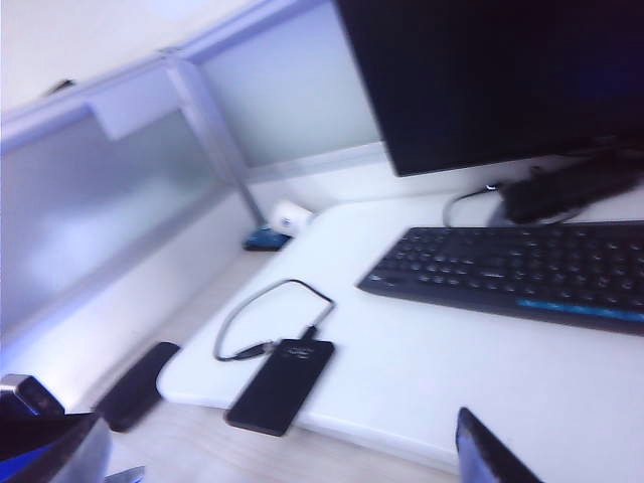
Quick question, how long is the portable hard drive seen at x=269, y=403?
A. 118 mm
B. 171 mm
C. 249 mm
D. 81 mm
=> A
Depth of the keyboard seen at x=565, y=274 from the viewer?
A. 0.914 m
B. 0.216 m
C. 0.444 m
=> C
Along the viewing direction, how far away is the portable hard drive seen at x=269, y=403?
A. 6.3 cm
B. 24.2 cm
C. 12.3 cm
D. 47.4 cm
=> D
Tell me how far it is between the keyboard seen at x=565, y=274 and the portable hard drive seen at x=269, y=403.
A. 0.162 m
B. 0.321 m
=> B
